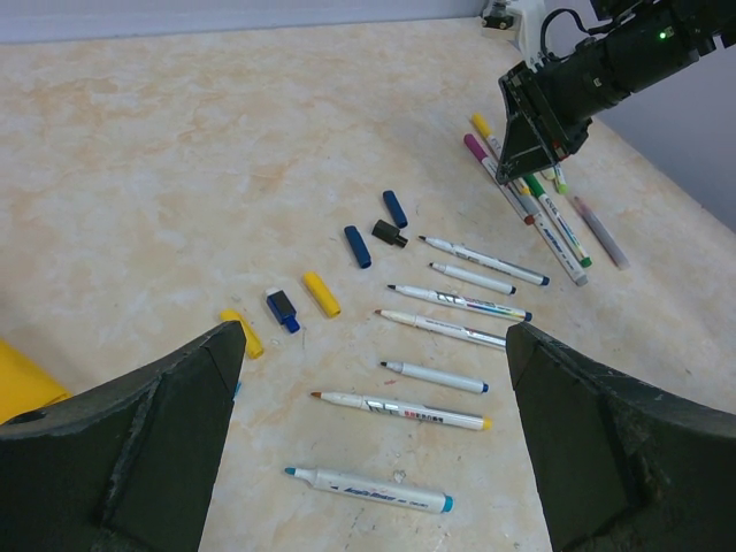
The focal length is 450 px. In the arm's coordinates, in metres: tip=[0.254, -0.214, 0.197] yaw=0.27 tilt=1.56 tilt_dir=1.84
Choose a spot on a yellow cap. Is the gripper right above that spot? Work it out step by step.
Yellow cap: pixel (313, 282)
Spot straight below the gripper: (312, 479)
Gap right in the image ~ -0.015 m
Gap up in the image ~ 0.147 m
Image right, in the arm's axes = (cos(yaw), sin(yaw)) = (cos(0.27), sin(0.27)) = (0.964, 0.267)
Image up, in the arm's axes = (-sin(yaw), cos(yaw)) = (-0.267, 0.964)
Move = gap right * image right + gap up * image up = -0.015 * (0.964, 0.267) + 0.147 * (-0.267, 0.964) = (-0.054, 0.138) m
Goal = tip + move = (0.254, -0.214) + (-0.054, 0.138) = (0.200, -0.076) m
Distance to move = sqrt((-0.054)**2 + 0.138**2) = 0.148 m
Lined up (within 0.02 m)? 0.148 >= 0.02, so no
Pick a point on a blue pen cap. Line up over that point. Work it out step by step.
Blue pen cap: pixel (357, 242)
Spot straight below the gripper: (312, 479)
Gap right in the image ~ 0.019 m
Gap up in the image ~ 0.199 m
Image right, in the arm's axes = (cos(yaw), sin(yaw)) = (cos(0.27), sin(0.27)) = (0.964, 0.267)
Image up, in the arm's axes = (-sin(yaw), cos(yaw)) = (-0.267, 0.964)
Move = gap right * image right + gap up * image up = 0.019 * (0.964, 0.267) + 0.199 * (-0.267, 0.964) = (-0.035, 0.197) m
Goal = tip + move = (0.254, -0.214) + (-0.035, 0.197) = (0.219, -0.017) m
Distance to move = sqrt((-0.035)**2 + 0.197**2) = 0.200 m
Already lined up (within 0.02 m)? 0.200 >= 0.02, so no
